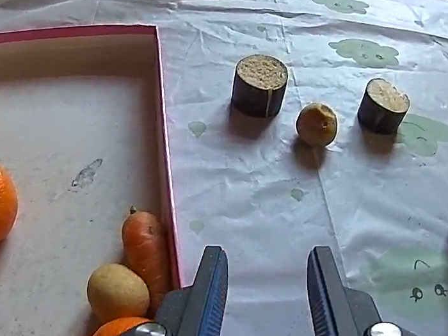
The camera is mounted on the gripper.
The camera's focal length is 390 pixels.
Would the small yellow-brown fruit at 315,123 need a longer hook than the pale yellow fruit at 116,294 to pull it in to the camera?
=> yes
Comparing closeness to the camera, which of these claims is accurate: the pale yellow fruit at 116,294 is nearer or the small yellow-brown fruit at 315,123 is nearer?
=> the pale yellow fruit is nearer
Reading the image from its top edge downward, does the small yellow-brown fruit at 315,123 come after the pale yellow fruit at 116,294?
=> no
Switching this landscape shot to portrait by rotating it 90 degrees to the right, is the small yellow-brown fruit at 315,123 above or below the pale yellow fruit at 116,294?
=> below
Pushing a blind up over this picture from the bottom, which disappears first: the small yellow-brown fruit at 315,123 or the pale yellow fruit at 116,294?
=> the pale yellow fruit
